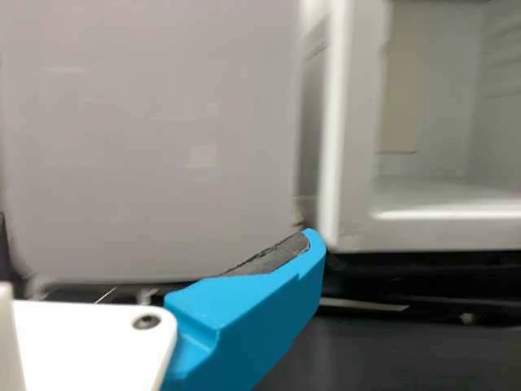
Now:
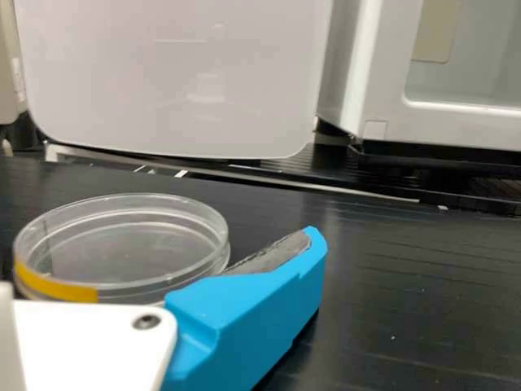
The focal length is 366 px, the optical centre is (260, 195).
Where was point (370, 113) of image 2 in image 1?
[345, 227]
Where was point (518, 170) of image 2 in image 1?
[497, 269]
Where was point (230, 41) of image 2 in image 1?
[205, 173]
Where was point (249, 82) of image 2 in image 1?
[226, 207]
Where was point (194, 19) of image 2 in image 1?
[170, 158]
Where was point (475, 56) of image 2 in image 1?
[441, 147]
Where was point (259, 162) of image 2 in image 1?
hidden
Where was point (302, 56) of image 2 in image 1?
[273, 180]
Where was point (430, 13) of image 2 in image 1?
[392, 115]
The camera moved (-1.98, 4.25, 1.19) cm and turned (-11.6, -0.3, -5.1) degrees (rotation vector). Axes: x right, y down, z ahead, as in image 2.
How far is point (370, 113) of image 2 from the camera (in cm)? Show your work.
In image 1: (345, 227)
Lens distortion: small
Corrected for the turn = (345, 227) rotated by (11.6, 0.3, 5.1) degrees = (347, 160)
Shift in y = 160 - 113 = 47 px
Pixels from centre = 160 - 195 = -35 px
Depth = (focal length * move down - pixels from centre * move ahead) / shift = (366 * 4.25 - (-35) * 1.19) / 47 = (1555.5 - (-41.65)) / 47 = 1597.15 / 47 = 34.0 cm
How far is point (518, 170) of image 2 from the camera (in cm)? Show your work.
In image 1: (497, 269)
Lens distortion: small
Corrected for the turn = (497, 269) rotated by (11.6, 0.3, 5.1) degrees = (490, 214)
Shift in y = 214 - 170 = 44 px
Pixels from centre = 214 - 195 = 19 px
Depth = (focal length * move down - pixels from centre * move ahead) / shift = (366 * 4.25 - 19 * 1.19) / 44 = (1555.5 - 22.61) / 44 = 1532.89 / 44 = 34.8 cm
